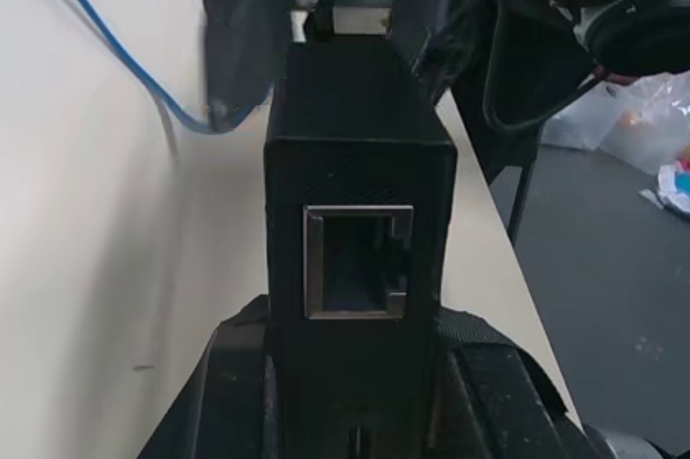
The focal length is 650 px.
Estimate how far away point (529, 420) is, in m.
0.066
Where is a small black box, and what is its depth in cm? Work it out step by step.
Location: (358, 147)
Edge pixels: (270, 280), (440, 280)
Span in pixels = 440 − 270 = 170 px
Real span ≈ 2.0 cm
Depth = focal length × real span / span in pixels = 650 × 2.0 / 170 = 7.6 cm
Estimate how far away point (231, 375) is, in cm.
7.5
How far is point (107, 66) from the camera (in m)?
0.363
